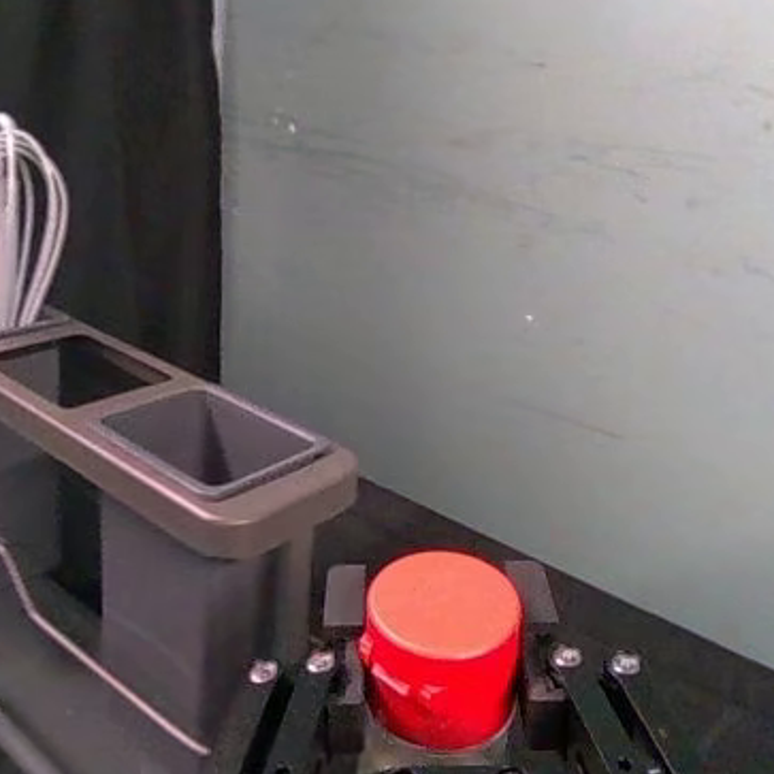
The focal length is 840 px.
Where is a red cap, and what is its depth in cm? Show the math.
Pixel: (444, 613)
Edges: (424, 744), (454, 552)
Apparent size = √((454 − 424)² + (744 − 552)²) = 194 px
Physical size ≈ 3.0 cm
Depth = focal length × physical size ÷ apparent size = 840 × 3.0 ÷ 194 = 13.0 cm
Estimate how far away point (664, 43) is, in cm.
70.0
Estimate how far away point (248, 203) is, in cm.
103.5
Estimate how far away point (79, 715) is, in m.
0.348
